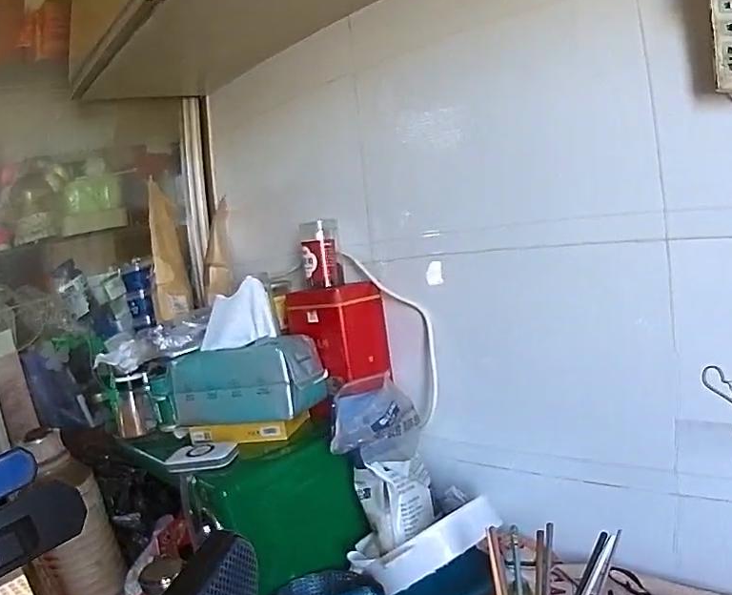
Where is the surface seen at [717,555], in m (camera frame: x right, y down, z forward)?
(0.393, 0.293, 0.537)

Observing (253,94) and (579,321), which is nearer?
(579,321)

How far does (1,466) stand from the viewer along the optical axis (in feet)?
0.772

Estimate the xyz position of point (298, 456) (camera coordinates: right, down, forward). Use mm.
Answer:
(-89, 196, 722)

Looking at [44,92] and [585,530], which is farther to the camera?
[44,92]

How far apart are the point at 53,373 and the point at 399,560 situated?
0.755 metres

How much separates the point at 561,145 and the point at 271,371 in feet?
1.477

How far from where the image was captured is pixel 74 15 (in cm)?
90.6

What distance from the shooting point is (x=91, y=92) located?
93.6 cm

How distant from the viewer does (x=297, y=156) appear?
0.959m

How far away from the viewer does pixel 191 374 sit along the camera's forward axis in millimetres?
800

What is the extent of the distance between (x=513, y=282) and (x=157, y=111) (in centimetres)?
85.1

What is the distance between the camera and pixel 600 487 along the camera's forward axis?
64.4cm

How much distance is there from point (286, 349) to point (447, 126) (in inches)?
13.84

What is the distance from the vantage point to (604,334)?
0.615 meters

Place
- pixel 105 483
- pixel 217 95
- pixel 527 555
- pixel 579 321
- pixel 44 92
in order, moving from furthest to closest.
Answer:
pixel 217 95 > pixel 44 92 > pixel 105 483 > pixel 527 555 > pixel 579 321

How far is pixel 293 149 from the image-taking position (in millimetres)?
967

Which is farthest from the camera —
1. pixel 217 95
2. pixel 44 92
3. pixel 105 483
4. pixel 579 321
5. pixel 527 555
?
pixel 217 95

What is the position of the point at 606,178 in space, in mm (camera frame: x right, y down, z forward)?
(251, -133, 585)

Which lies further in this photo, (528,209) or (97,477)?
(97,477)

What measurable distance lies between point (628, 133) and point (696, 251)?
0.144m

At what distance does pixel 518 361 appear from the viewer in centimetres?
70.7

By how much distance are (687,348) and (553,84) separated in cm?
33.1
